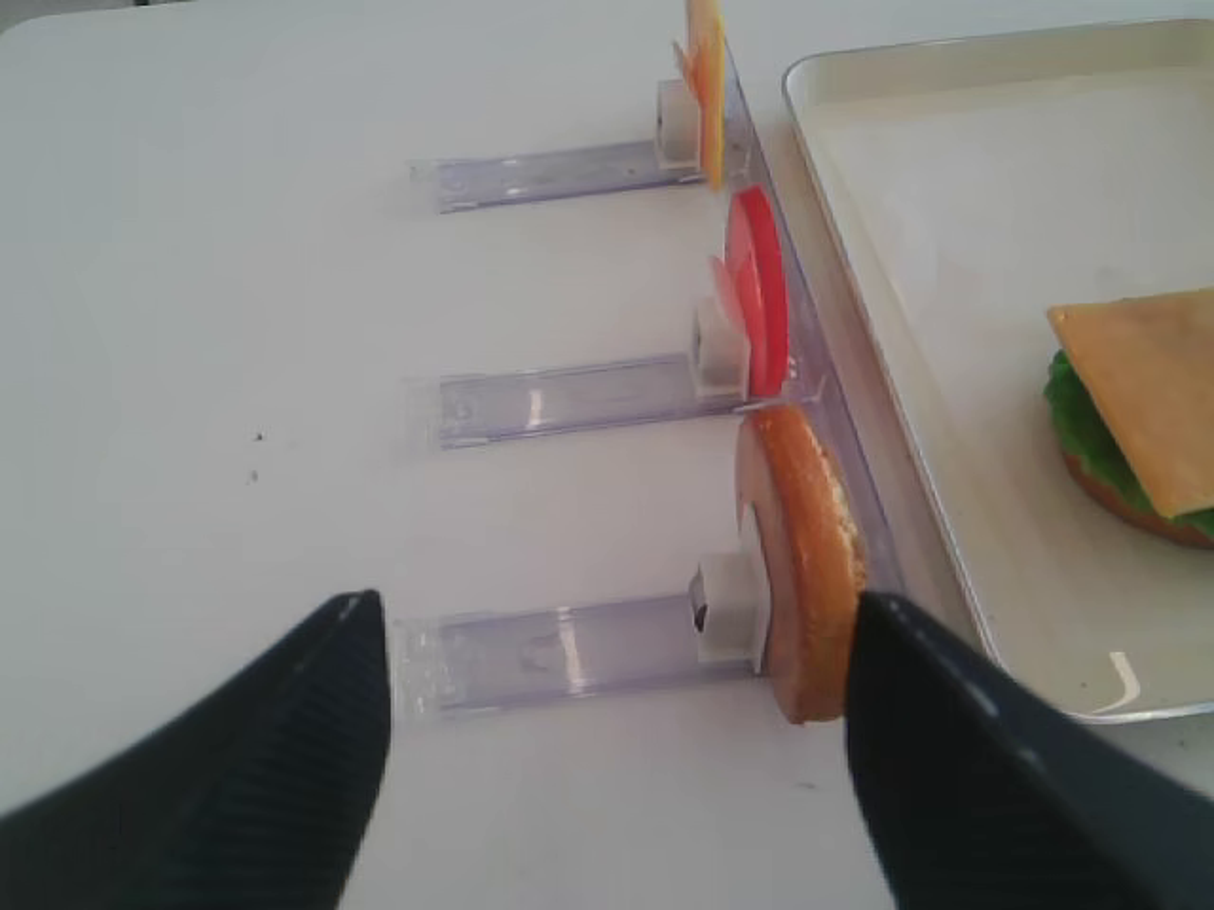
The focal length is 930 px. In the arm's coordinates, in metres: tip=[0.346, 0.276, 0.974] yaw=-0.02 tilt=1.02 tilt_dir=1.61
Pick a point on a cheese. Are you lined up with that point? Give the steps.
Cheese: at (1140, 351)
Spot straight below the gripper: (672, 905)
Gap right in the picture ≈ 0.175 m
Gap up in the picture ≈ 0.165 m
Picture right, in the arm's axes = (cos(yaw), sin(yaw)) = (cos(-0.02), sin(-0.02)) = (1.000, -0.020)
Picture up, in the arm's axes = (-sin(yaw), cos(yaw)) = (0.020, 1.000)
Move = gap right × picture right + gap up × picture up = 0.175 × (1.000, -0.020) + 0.165 × (0.020, 1.000) = (0.178, 0.162) m
New position = tip + move = (0.346, 0.276) + (0.178, 0.162) = (0.524, 0.438) m
Distance to move = √(0.178² + 0.162²) = 0.241 m
Lined up (within 0.02 m)? 0.241 ≥ 0.02, so no
